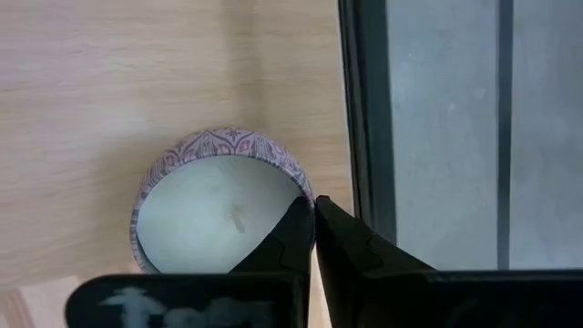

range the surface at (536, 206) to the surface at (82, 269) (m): 1.291
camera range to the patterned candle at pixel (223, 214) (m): 0.108
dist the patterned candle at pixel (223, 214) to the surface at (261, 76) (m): 0.060
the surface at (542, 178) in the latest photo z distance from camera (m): 0.999
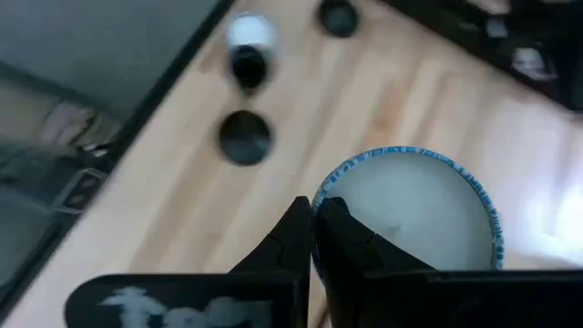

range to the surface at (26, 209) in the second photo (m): 0.300
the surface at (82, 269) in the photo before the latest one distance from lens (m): 0.125
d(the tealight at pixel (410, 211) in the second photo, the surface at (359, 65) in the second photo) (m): 0.333
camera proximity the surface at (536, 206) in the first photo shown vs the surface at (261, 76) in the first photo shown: surface at (261, 76) in the first photo shown
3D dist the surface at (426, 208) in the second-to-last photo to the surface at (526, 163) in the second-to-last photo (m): 0.390
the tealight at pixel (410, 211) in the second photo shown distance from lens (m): 0.115
